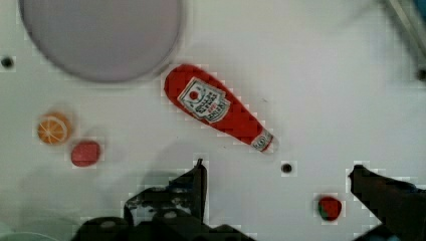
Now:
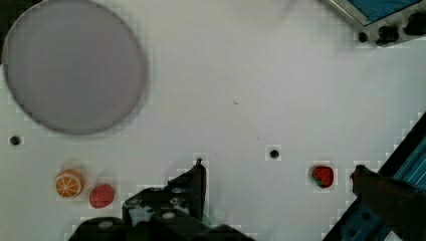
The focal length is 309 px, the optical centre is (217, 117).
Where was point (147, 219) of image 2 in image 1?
on the gripper
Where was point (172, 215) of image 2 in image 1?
on the gripper
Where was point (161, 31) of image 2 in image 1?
out of view
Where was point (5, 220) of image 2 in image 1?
out of view
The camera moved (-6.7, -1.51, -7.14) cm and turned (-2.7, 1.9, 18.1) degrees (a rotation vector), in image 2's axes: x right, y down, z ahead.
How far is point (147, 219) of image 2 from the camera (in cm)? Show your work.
Same point in image 1: it moves with the camera, so can't triangulate
Estimated depth ≈ 10.3 cm
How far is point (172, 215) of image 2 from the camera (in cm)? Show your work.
Same point in image 1: it moves with the camera, so can't triangulate
Estimated depth ≈ 10.0 cm
